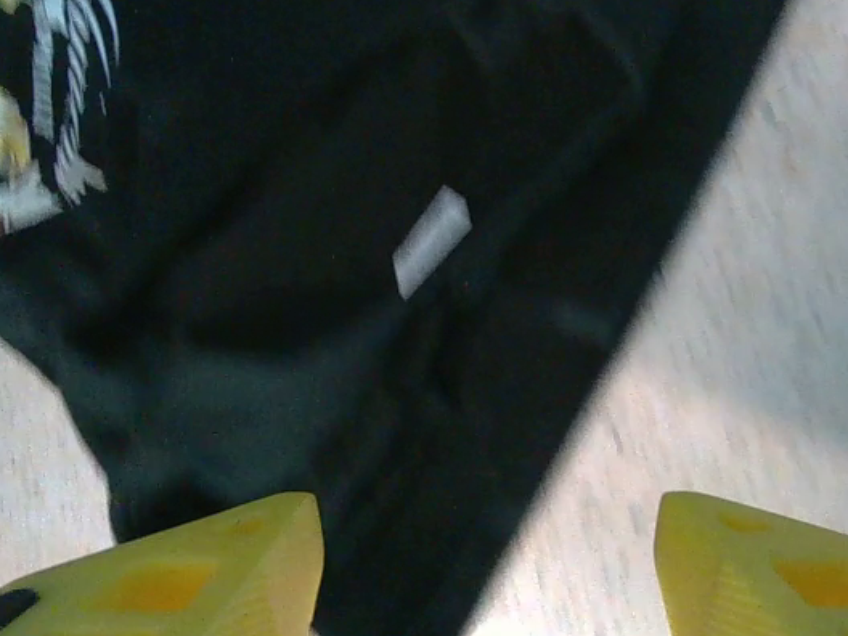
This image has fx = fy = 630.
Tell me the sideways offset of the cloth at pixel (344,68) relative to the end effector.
4.3 cm to the left

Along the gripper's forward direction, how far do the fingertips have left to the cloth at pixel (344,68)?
About 13.4 cm

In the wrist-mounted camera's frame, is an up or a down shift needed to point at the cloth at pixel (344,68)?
Up

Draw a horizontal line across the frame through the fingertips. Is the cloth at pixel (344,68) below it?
No

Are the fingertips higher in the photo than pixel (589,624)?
Yes

